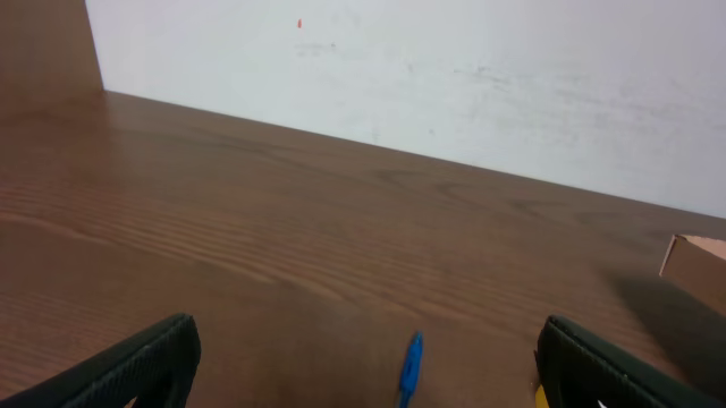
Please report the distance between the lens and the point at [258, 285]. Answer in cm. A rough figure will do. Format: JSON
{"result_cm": 33}

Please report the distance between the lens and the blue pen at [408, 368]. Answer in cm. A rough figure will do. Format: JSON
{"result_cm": 27}

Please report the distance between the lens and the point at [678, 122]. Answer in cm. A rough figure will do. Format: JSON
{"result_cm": 54}

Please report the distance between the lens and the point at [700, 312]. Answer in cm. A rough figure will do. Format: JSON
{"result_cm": 39}

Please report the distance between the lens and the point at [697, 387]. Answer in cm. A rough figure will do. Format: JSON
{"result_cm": 31}

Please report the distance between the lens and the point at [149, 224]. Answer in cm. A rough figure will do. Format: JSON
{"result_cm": 38}

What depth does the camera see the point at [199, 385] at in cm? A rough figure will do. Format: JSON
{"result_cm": 25}

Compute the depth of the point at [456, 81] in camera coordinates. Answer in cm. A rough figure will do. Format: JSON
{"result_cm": 56}

